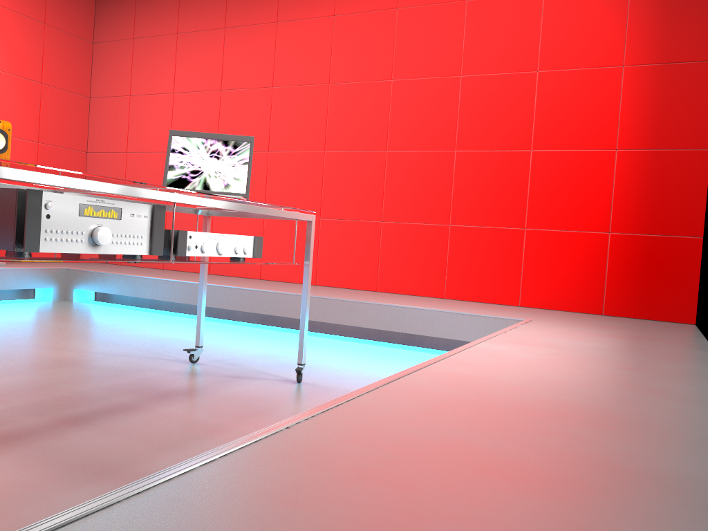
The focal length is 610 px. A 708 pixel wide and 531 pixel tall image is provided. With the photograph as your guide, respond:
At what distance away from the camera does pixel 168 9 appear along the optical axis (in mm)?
5221

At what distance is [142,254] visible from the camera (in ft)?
5.57

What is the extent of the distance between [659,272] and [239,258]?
2.60m

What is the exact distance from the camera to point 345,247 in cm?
448

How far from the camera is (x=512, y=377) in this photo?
5.24 feet

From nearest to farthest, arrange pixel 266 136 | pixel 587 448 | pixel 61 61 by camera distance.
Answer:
pixel 587 448 < pixel 266 136 < pixel 61 61

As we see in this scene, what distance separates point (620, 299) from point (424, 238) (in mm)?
1294

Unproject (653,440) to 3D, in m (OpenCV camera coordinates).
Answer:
(0.54, 0.31, 1.10)

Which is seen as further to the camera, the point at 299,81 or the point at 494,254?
the point at 299,81

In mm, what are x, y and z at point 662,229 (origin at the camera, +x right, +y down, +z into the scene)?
(1797, -208, 3577)

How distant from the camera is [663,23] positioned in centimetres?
358

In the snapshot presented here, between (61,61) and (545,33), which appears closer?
(545,33)

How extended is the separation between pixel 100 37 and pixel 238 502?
581 centimetres

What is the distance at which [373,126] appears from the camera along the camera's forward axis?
4383 millimetres

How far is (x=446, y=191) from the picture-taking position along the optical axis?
414 centimetres

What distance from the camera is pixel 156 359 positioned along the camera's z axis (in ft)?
8.89

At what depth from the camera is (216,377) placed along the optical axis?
2.44m

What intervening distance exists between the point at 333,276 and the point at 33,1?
3411 millimetres

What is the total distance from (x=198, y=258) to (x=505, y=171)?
2.43 m

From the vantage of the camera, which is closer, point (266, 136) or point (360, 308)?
point (360, 308)

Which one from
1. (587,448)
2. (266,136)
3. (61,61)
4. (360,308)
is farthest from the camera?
(61,61)

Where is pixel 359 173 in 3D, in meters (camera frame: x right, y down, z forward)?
(0.04, -0.67, 4.43)

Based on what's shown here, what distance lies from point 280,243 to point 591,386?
3.41 m
